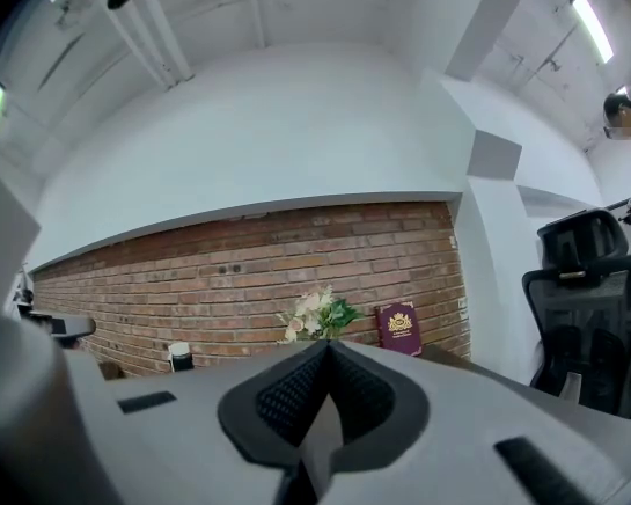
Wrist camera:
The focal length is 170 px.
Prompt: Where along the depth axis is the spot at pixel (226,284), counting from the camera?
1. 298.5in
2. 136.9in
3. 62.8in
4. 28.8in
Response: 4. 28.8in

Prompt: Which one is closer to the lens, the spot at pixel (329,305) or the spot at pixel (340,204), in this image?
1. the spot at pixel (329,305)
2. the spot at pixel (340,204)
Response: 1. the spot at pixel (329,305)

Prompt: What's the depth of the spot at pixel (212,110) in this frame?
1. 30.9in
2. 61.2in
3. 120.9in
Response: 1. 30.9in

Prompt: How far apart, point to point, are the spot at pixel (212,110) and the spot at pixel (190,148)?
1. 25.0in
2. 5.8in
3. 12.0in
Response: 3. 12.0in

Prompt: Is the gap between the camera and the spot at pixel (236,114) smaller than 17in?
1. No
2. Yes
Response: 1. No

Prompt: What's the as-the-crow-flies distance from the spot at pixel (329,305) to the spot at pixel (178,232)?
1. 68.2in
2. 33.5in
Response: 2. 33.5in

